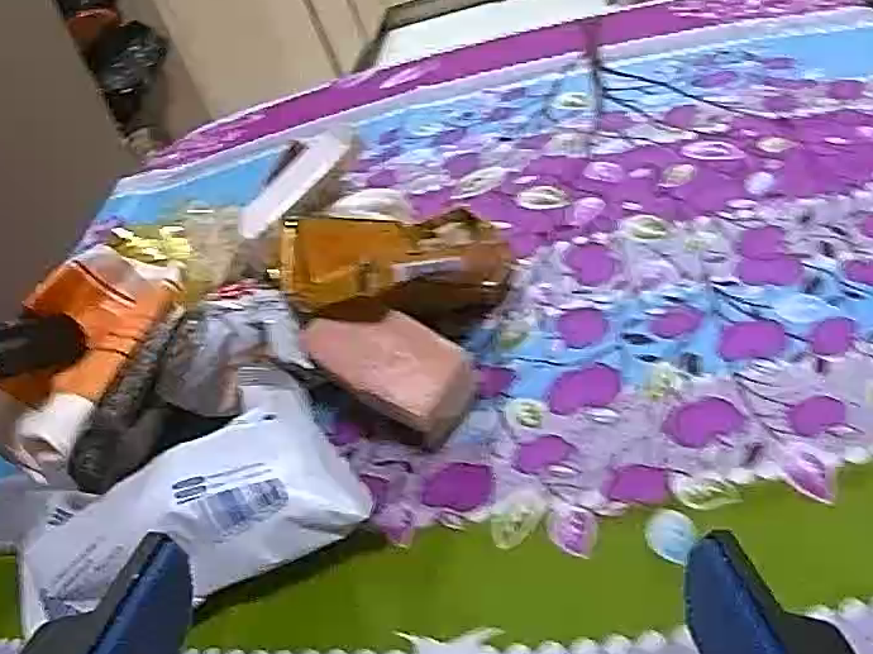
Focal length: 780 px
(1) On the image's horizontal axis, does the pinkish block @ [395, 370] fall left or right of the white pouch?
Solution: Right.
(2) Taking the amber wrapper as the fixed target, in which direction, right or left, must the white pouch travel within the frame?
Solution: Right.
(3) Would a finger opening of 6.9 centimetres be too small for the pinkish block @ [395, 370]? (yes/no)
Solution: No.
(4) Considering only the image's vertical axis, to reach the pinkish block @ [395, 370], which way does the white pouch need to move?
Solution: Up.
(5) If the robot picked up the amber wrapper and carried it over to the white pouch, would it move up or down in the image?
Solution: Down.
